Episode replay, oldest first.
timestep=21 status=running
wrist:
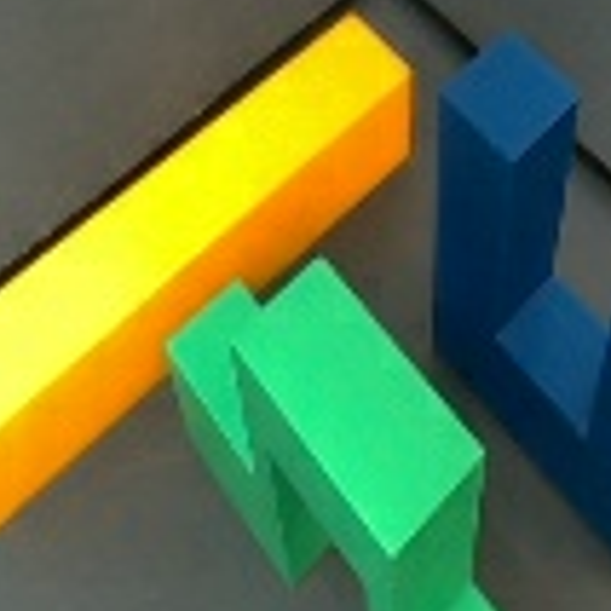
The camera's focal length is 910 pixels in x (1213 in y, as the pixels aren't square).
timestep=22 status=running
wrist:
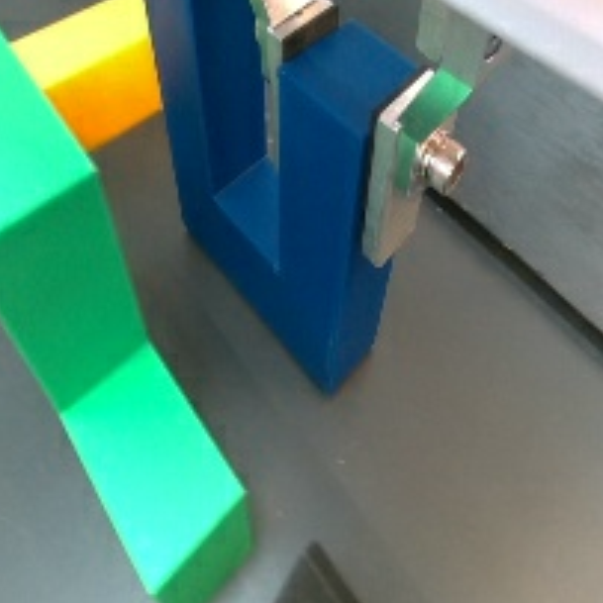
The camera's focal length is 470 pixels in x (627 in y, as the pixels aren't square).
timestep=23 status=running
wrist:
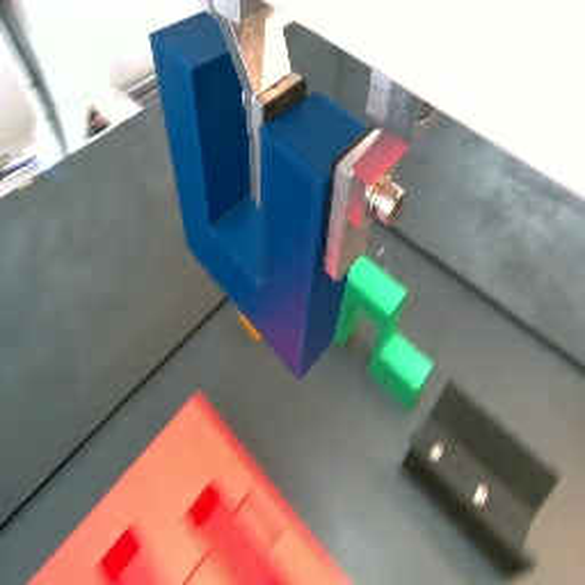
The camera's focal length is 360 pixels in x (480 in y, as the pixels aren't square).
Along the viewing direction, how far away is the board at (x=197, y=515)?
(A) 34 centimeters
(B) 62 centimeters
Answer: A
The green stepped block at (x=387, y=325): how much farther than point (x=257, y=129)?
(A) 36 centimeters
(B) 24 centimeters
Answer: B
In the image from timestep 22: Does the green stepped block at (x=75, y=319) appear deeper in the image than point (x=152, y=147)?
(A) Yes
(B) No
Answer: B
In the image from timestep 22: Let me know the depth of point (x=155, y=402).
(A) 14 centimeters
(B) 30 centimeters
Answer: A
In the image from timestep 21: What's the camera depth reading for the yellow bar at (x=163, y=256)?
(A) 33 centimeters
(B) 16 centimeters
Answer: A
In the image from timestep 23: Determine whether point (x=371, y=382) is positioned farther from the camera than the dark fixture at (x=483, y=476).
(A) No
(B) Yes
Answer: B
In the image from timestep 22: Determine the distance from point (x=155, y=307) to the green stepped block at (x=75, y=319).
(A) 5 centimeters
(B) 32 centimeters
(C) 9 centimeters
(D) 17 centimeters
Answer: C
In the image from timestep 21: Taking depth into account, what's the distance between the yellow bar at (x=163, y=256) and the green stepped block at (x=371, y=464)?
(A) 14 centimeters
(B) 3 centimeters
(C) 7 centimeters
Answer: A
